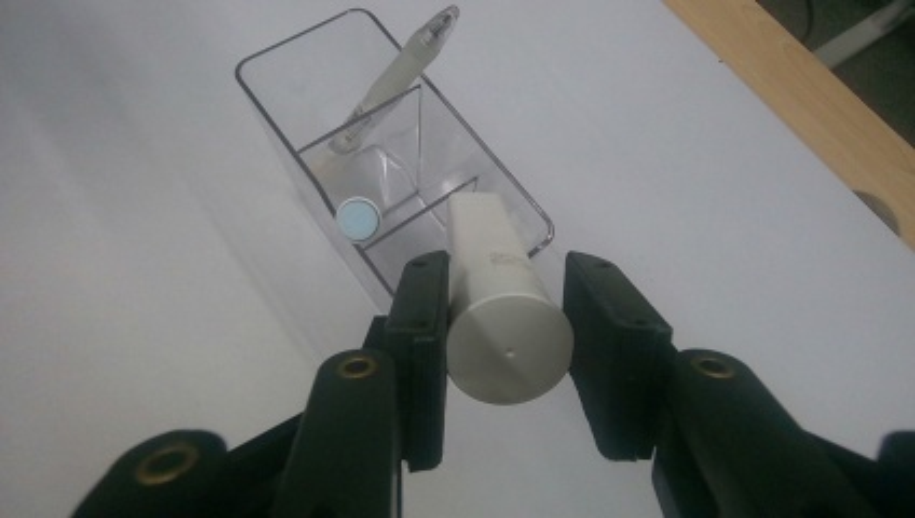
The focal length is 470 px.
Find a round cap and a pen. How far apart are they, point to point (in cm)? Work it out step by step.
Round cap: pixel (357, 210), depth ≈ 12.3 cm
Pen: pixel (428, 39), depth ≈ 16.8 cm
Offset in the image plane ≈ 6.8 cm
Depth offset = 16.8 - 12.3 = 4.5 cm
Straight-line distance = √(offset in the image plane² + depth offset²) = √(6.8² + 4.5²) = 8.2 cm
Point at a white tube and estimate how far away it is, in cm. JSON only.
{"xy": [493, 376], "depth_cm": 8.7}
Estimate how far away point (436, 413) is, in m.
0.07
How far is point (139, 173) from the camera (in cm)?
26.8
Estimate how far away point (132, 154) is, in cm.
27.2
